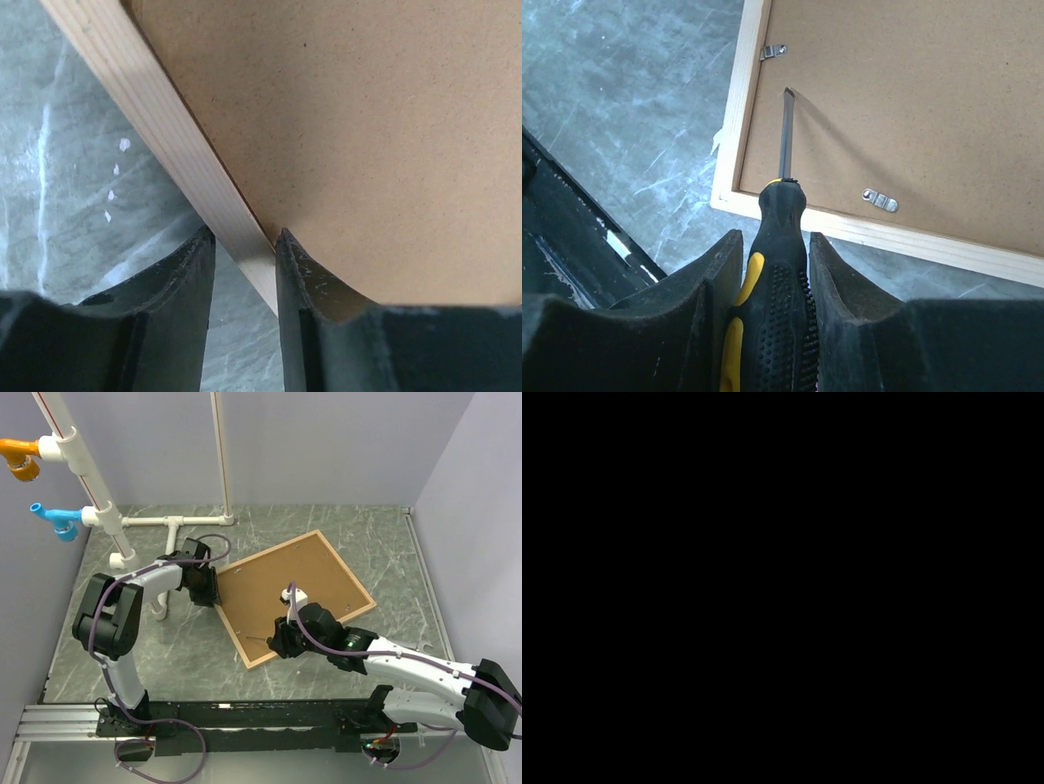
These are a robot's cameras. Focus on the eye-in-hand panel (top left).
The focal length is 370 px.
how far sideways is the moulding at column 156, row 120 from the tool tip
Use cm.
Roughly 2.4 cm to the left for the moulding at column 156, row 120.
